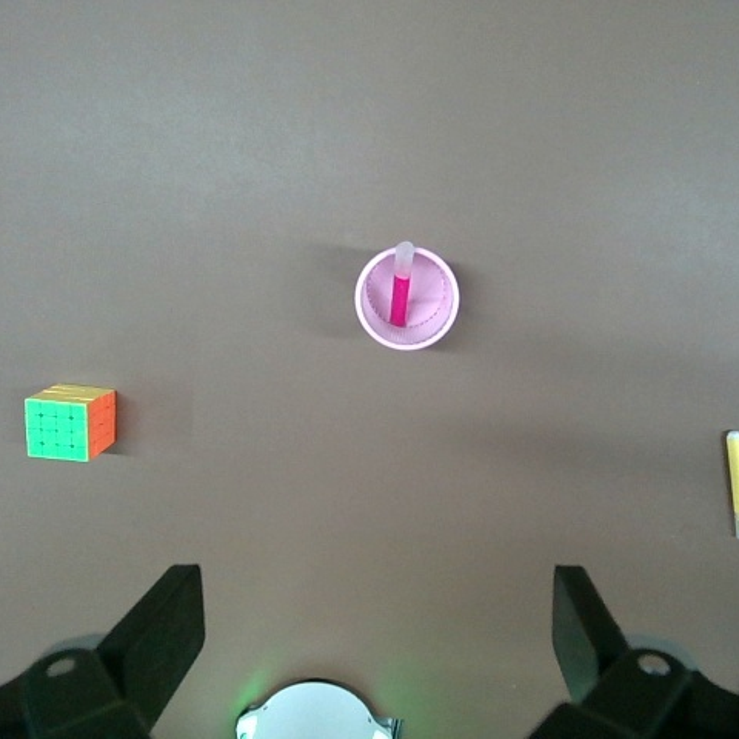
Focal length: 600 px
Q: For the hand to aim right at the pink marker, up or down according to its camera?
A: up
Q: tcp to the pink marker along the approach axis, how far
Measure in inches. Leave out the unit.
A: 13.6
